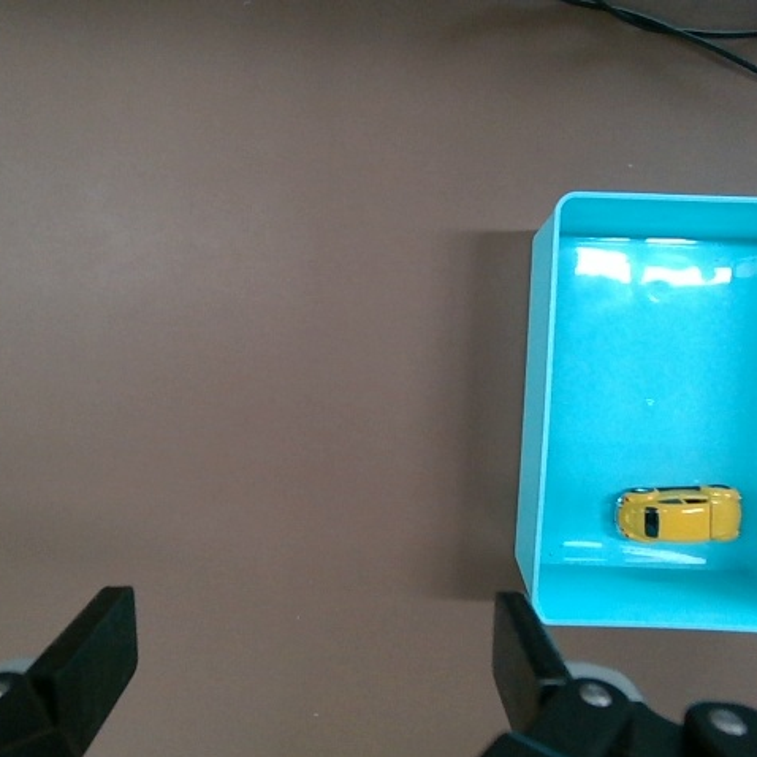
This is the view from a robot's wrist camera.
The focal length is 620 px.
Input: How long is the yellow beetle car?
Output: 10.3 centimeters.
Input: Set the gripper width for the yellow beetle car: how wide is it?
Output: 4.8 centimeters.
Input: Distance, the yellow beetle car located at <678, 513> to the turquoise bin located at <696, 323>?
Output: 16.6 centimeters.
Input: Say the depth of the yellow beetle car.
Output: 51.6 centimeters.
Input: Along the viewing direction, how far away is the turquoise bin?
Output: 53.7 centimeters.
